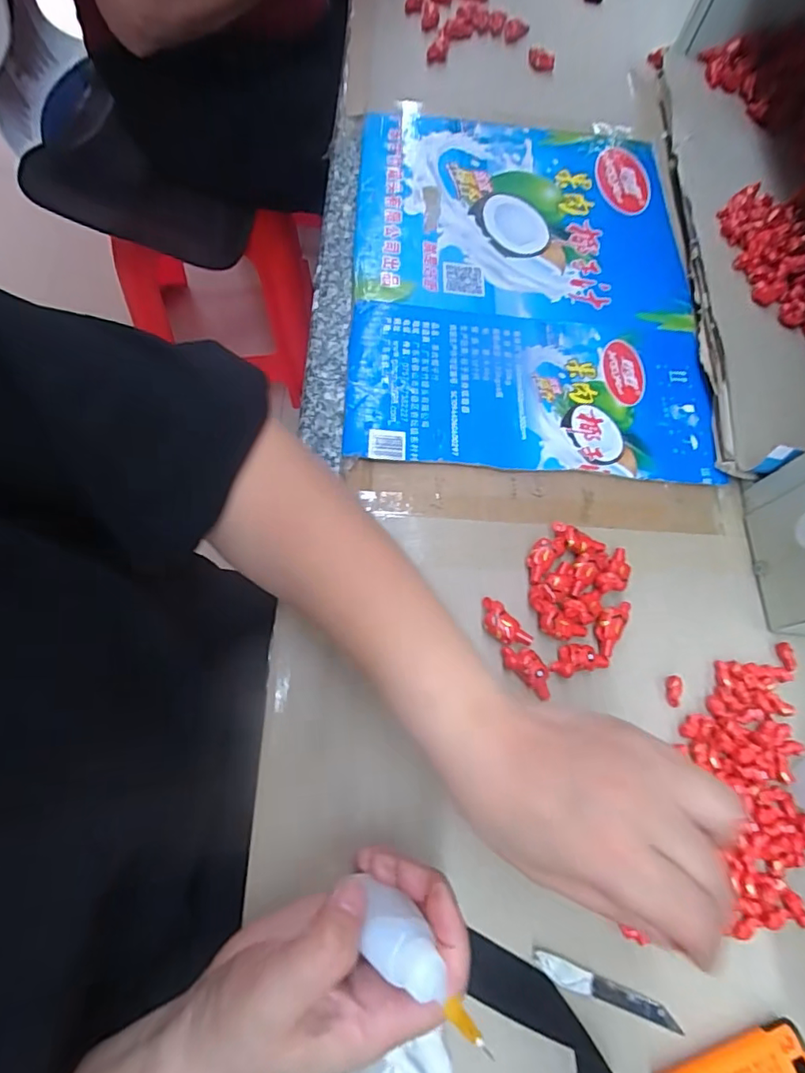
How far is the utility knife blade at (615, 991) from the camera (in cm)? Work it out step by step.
Endpoints: (532, 959), (681, 1029)
True size ~ 8.5 cm
Apparent size = sqrt((681 - 532)**2 + (1029 - 959)**2) = 165 px
Focal length ~ 520 px
Depth = focal length * true size / apparent size = 520 * 8.5 / 165 = 26.8 cm
